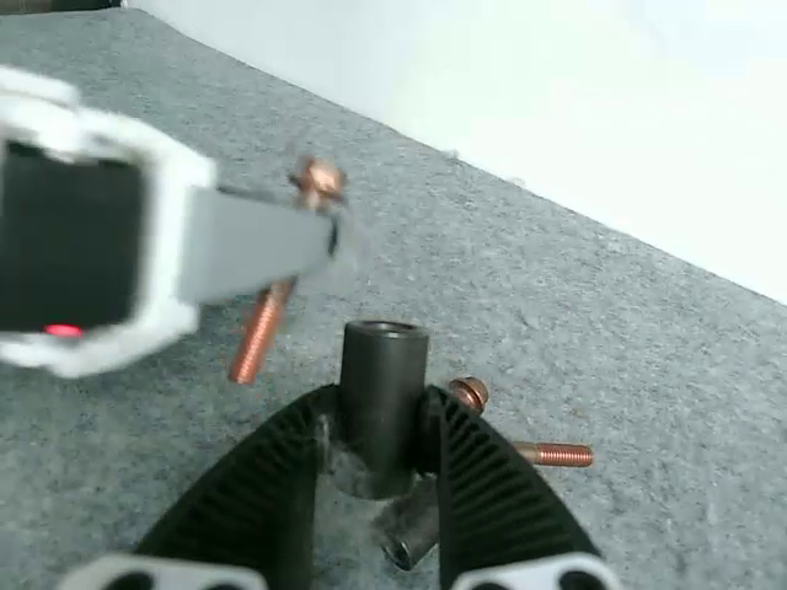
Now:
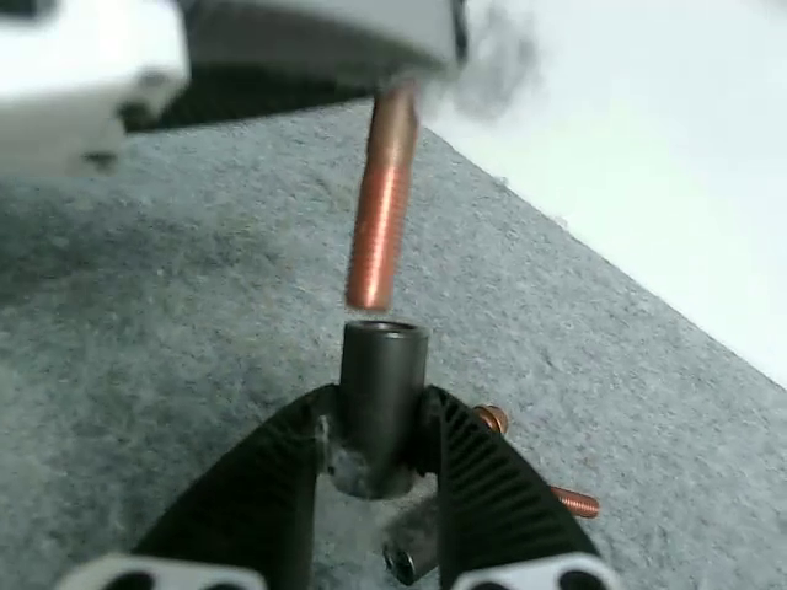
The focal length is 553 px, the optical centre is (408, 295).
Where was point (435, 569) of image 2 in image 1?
[433, 552]
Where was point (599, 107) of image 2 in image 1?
[529, 60]
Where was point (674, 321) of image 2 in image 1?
[647, 255]
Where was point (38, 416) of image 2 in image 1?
[12, 483]
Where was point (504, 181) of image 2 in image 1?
[455, 153]
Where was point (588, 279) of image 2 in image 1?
[554, 232]
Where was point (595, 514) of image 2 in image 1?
[591, 461]
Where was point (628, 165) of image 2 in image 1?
[570, 111]
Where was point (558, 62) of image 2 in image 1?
[480, 23]
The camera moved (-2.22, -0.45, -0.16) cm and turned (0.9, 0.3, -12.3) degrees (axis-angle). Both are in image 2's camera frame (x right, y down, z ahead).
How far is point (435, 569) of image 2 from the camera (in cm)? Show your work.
In image 1: (433, 552)
Lens distortion: small
Without the rotation = (433, 552) rotated by (-0.9, -0.3, 12.3) degrees = (374, 562)
Parallax in x = 374 - 435 = -61 px
Pixels from centre = 374 - 408 = -34 px
Depth = (focal length * move right - pixels from centre * move ahead) / parallax = (553 * (-2.22) - (-34) * (-0.16)) / (-61) = (-1227.66 - 5.44) / (-61) = -1233.1 / (-61) = 20.2 cm
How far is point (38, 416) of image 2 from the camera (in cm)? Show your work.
In image 1: (12, 483)
Lens distortion: small
Without the rotation = (12, 483) rotated by (-0.9, -0.3, 12.3) degrees = (-26, 403)
Parallax in x = -26 - 38 = -64 px
Pixels from centre = -26 - 408 = -434 px
Depth = (focal length * move right - pixels from centre * move ahead) / parallax = (553 * (-2.22) - (-434) * (-0.16)) / (-64) = (-1227.66 - 69.44) / (-64) = -1297.1 / (-64) = 20.3 cm
